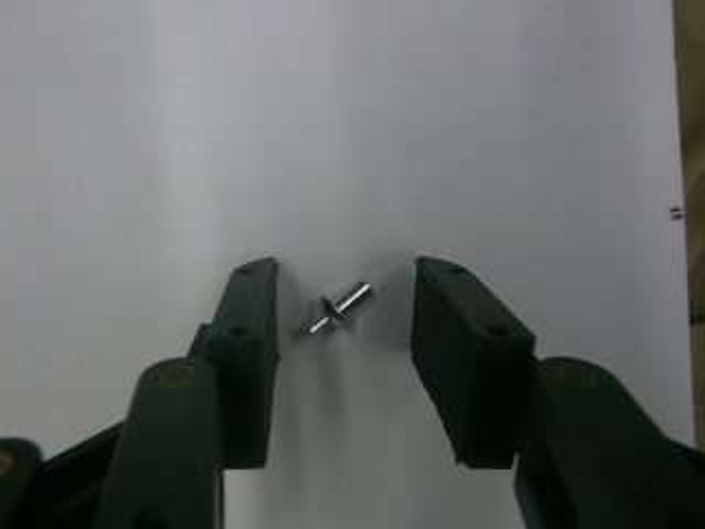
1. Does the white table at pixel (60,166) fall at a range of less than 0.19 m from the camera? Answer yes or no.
yes
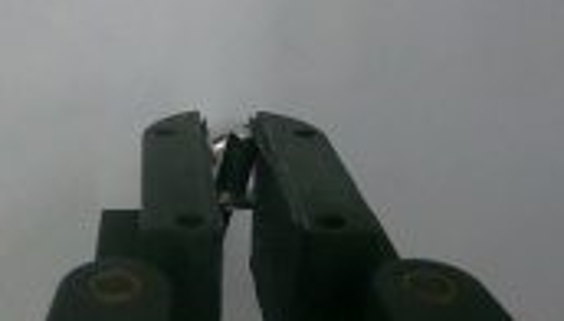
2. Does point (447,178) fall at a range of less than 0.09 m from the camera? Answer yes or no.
no
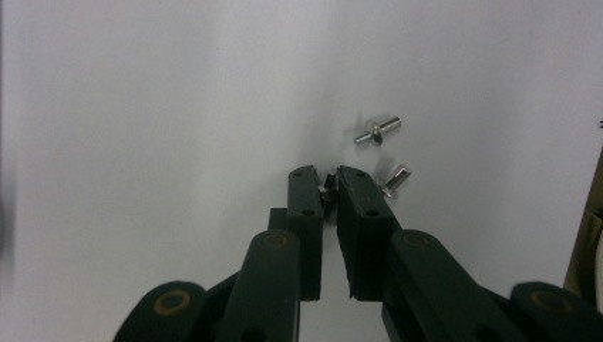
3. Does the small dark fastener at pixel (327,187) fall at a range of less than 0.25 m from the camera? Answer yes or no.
yes
